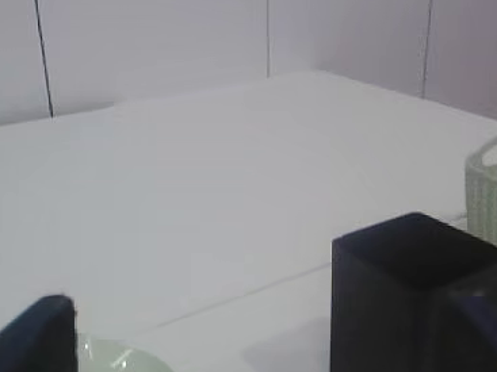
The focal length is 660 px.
Input: Left or right: where is the pen holder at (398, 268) relative to the jaws?
Output: right
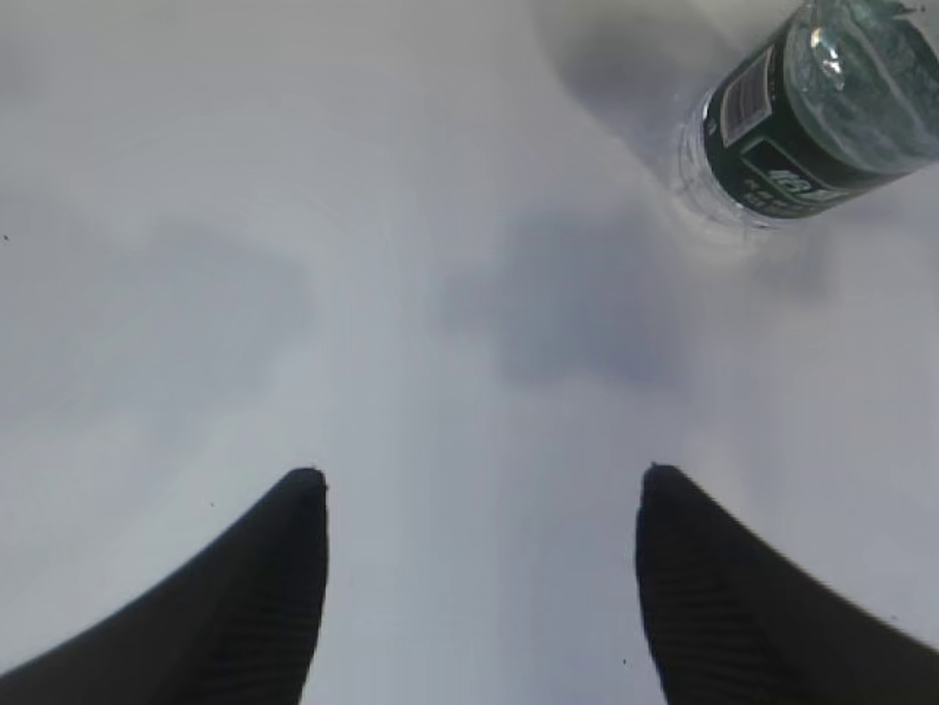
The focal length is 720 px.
Input: Left or right: where is the bottle relative to the jaws?
Output: right
